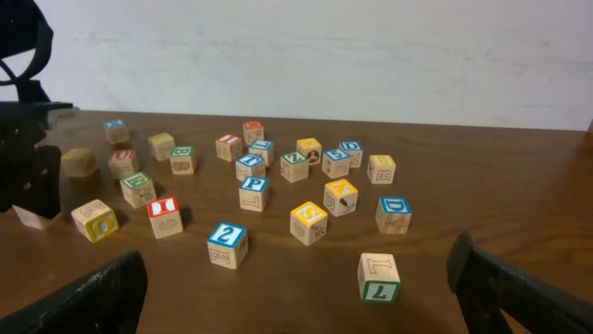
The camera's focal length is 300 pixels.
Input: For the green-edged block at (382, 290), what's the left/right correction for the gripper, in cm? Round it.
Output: Right by 7 cm
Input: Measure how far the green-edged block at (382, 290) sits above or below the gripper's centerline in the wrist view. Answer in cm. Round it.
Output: Down by 13 cm
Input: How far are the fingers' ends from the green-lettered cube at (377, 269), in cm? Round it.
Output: Around 18 cm
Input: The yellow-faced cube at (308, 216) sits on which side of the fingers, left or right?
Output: Right
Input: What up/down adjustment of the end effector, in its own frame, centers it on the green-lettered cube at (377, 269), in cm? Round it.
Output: Down by 12 cm
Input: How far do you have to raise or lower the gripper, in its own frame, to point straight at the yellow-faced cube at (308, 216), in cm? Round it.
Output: Down by 11 cm
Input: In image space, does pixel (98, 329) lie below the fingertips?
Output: Yes
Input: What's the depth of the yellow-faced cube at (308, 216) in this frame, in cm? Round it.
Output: Around 31 cm
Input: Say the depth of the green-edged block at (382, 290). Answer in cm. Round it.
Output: Around 25 cm
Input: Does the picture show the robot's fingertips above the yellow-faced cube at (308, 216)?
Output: No
